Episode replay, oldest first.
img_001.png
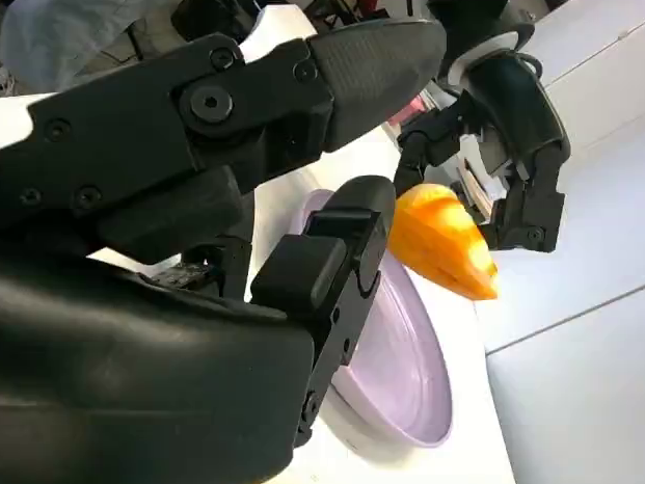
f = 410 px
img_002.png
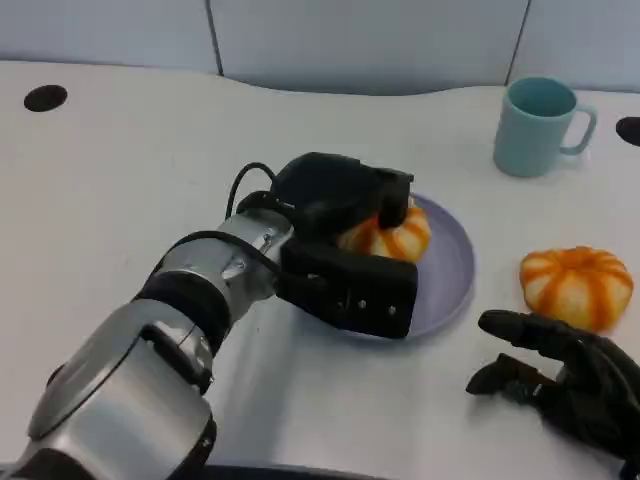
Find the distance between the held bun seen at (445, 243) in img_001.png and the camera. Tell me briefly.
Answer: I'd say 0.241 m.
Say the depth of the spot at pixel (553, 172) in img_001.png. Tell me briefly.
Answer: 0.252 m.
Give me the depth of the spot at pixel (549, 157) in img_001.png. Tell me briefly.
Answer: It's 0.249 m away.
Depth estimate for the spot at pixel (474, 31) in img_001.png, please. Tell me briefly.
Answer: The depth is 0.266 m.
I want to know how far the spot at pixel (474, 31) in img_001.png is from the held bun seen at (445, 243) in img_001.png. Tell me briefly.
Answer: 0.145 m
